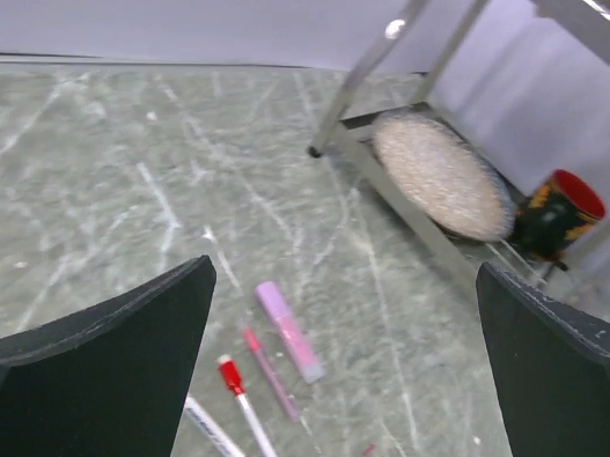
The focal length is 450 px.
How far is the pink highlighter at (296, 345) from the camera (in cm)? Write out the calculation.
True span ≈ 11.6 cm
Endpoints: (263, 284), (316, 380)
Apparent span = √((316 - 263)² + (380 - 284)²) = 110 px
Depth = focal length · true span / apparent span = 450 · 11.6 / 110 = 47.5 cm
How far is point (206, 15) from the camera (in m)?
0.66
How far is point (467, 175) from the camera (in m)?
0.77
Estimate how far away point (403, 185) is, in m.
0.65
